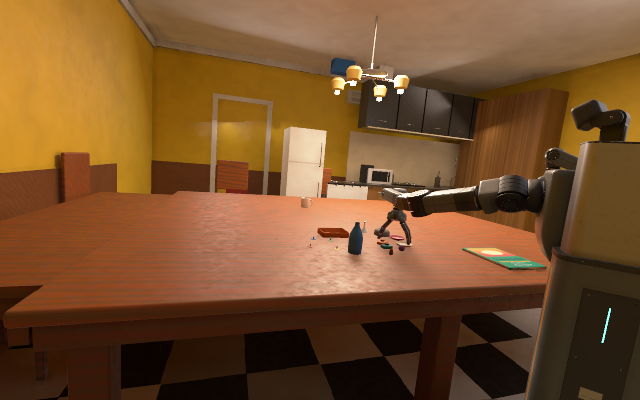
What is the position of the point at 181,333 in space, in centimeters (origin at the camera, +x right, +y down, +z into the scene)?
(-45.2, 43.6, 96.1)

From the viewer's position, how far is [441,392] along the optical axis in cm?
144.0

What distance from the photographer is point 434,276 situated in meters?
1.342

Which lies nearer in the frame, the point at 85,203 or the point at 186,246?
the point at 186,246

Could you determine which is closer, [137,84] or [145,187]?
[137,84]

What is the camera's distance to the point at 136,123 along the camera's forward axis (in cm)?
422.2

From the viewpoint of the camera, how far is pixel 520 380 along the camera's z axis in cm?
180.5

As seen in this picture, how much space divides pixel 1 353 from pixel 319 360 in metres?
1.819

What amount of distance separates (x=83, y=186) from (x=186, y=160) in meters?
2.704

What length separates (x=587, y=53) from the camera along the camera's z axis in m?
4.007

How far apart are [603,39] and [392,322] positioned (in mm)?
4286

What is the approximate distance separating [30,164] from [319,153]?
3241 millimetres

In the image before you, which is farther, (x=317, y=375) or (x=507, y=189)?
(x=317, y=375)

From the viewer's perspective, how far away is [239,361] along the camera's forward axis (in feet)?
5.772

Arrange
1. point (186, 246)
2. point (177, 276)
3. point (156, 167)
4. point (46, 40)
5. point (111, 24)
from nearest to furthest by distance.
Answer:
point (177, 276), point (186, 246), point (46, 40), point (111, 24), point (156, 167)

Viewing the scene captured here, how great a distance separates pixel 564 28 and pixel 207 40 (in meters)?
4.850

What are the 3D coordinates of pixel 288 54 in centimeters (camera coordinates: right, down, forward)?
(-53.9, -249.2, 504.1)

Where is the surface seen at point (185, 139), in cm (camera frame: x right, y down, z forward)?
(-238.1, -107.1, 521.3)

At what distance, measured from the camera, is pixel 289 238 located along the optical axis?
1.768 m

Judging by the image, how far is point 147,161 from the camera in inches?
191.48

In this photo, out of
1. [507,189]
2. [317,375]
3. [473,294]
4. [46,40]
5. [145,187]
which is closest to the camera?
[507,189]

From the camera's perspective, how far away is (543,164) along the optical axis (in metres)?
4.729

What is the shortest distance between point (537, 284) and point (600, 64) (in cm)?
483.9
